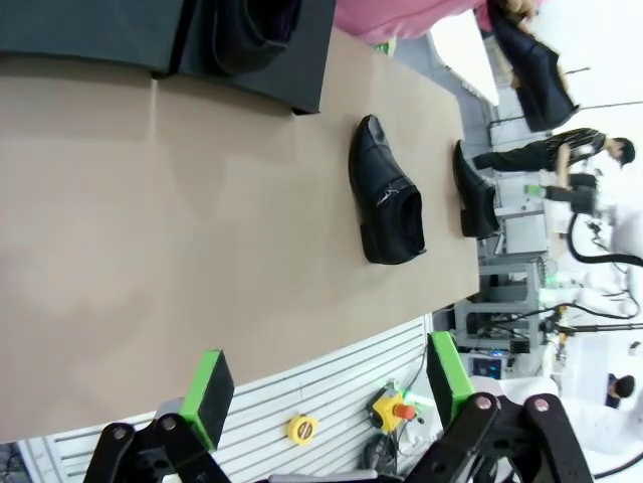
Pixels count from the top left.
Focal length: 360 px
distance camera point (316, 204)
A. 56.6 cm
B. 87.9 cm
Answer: A
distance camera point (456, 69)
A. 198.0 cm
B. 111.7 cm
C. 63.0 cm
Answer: B
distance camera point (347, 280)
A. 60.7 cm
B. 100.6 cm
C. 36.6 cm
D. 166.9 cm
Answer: A
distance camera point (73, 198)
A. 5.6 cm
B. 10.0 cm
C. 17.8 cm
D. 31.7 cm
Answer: D
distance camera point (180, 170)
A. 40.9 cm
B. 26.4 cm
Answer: A
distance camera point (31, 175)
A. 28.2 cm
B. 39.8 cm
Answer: A
